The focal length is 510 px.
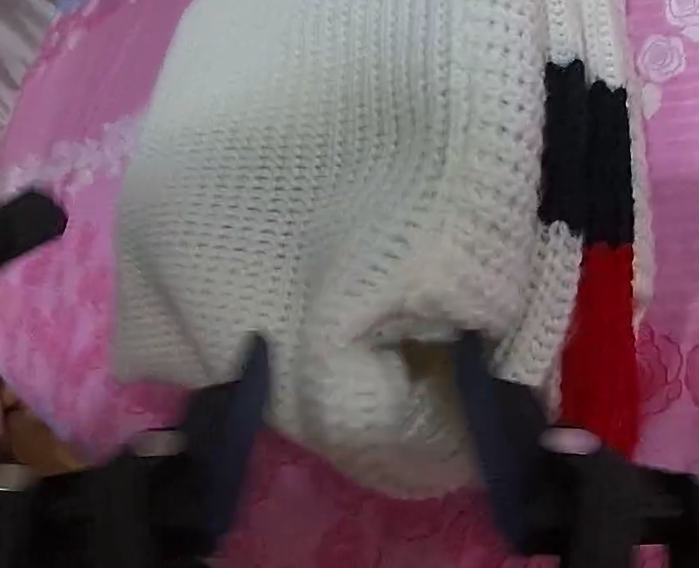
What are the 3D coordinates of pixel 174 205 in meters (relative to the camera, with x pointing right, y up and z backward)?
(-0.069, 0.030, -0.193)

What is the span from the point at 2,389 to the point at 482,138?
0.79 m

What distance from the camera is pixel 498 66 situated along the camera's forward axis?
0.12 meters

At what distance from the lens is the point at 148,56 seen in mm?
415

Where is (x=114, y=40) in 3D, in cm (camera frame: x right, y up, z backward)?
(-26.9, 26.6, -48.6)

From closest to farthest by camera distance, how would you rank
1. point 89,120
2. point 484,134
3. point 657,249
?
point 484,134
point 657,249
point 89,120

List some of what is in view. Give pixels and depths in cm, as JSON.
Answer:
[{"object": "sweater", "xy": [345, 126], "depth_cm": 15.3}]

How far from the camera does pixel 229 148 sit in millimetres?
183

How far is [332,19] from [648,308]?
14.8 centimetres

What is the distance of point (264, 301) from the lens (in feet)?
0.53

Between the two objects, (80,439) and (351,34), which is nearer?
(351,34)

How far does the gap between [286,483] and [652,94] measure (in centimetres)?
22.6

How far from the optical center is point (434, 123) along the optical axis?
0.419ft

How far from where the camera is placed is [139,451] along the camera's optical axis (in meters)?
0.08

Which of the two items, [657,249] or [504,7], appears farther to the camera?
[657,249]

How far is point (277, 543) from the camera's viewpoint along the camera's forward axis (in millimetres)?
220

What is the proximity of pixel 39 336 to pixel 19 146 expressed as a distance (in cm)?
38.6

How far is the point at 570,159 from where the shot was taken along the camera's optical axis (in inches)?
4.92
